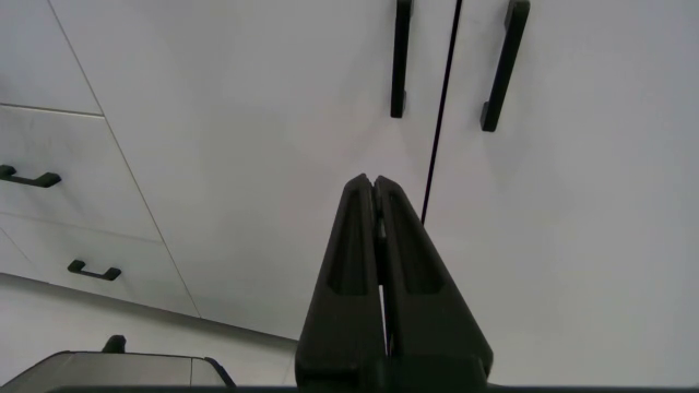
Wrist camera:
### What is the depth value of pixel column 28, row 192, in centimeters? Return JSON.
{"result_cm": 57.6}

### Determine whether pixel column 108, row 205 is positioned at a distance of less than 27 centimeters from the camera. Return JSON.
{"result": false}

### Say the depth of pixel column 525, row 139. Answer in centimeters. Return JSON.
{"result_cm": 33.1}

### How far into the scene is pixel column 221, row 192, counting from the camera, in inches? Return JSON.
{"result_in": 18.3}

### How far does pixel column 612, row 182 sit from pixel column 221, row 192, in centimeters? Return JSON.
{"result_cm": 43.7}

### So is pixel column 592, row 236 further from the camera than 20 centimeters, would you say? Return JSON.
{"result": true}

